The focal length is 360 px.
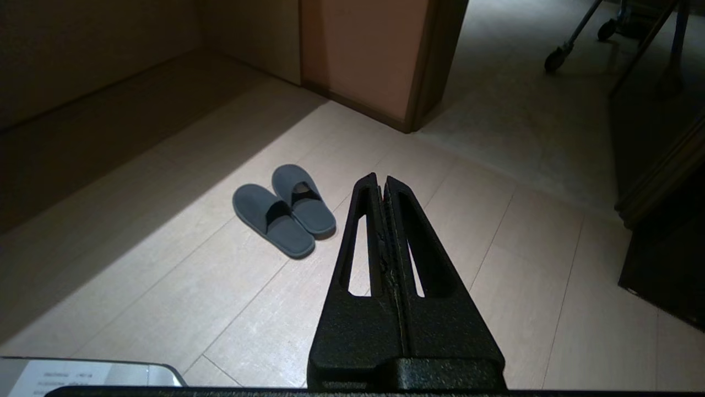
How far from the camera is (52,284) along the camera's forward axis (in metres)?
0.767

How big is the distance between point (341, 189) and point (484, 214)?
0.418m

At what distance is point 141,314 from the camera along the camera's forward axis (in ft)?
2.432

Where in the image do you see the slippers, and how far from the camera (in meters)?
(283, 215), 0.922 meters

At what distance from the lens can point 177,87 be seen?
1.299m

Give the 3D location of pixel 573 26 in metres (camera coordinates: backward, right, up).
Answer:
(-2.102, 1.329, 1.033)

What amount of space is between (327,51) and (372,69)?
0.579ft

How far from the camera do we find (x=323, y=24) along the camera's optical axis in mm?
1158

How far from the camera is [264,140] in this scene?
1.142 m

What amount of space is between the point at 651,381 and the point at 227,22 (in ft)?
5.460

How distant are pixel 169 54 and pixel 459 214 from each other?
1276mm

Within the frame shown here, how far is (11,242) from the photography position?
82.5 cm

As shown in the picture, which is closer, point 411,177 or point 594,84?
point 411,177

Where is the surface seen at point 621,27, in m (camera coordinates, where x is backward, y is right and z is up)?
(-2.022, 1.556, 0.988)

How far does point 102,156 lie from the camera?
3.391 feet

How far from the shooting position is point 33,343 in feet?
2.240

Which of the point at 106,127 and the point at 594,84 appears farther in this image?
the point at 594,84

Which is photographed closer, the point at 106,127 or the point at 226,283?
the point at 226,283
